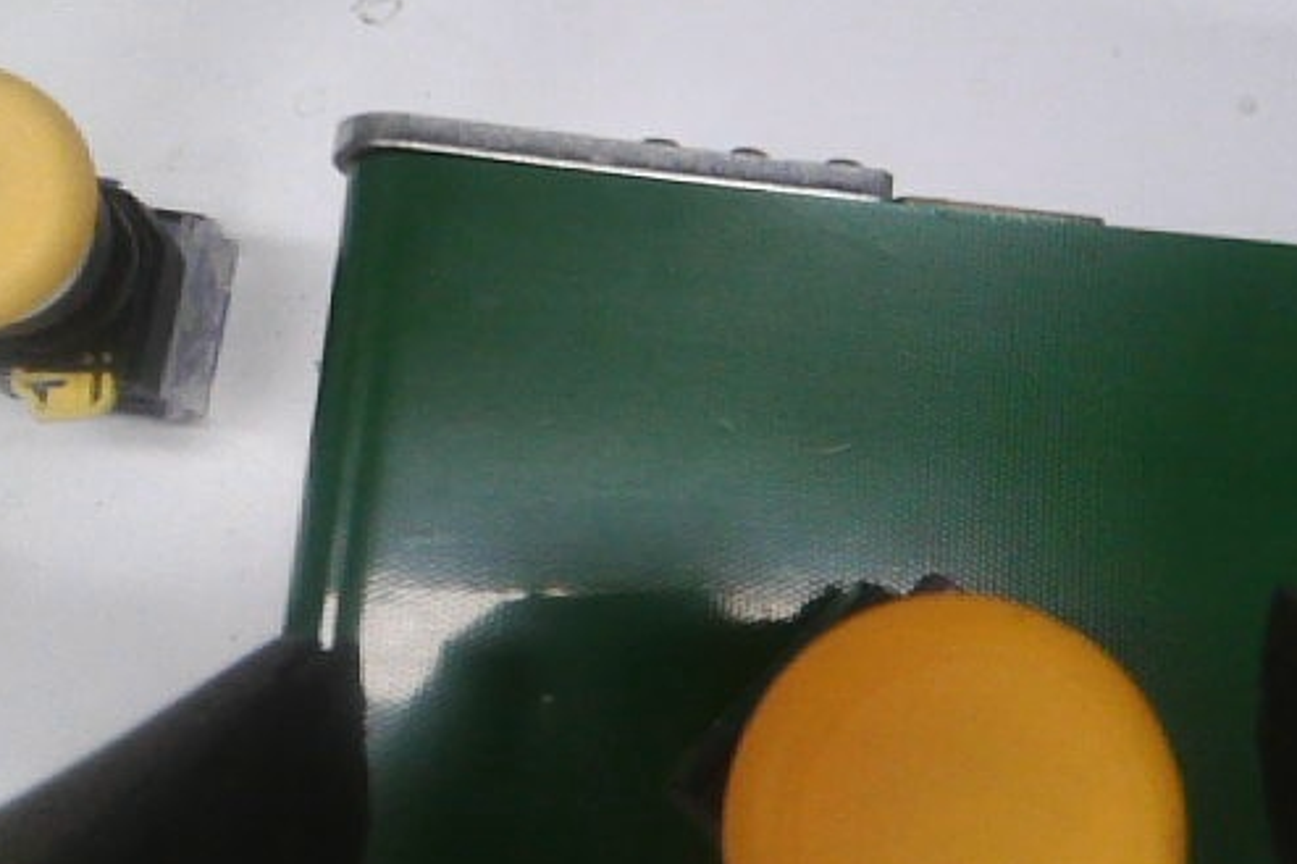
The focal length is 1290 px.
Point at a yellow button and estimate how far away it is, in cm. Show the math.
Location: (956, 820)
Endpoints: (723, 836), (1185, 836)
Apparent size = 1185 − 723 = 462 px
Physical size ≈ 3.5 cm
Depth = focal length × physical size / apparent size = 1290 × 3.5 / 462 = 9.8 cm
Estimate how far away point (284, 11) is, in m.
0.26
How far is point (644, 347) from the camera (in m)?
0.18
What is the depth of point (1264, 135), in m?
0.28
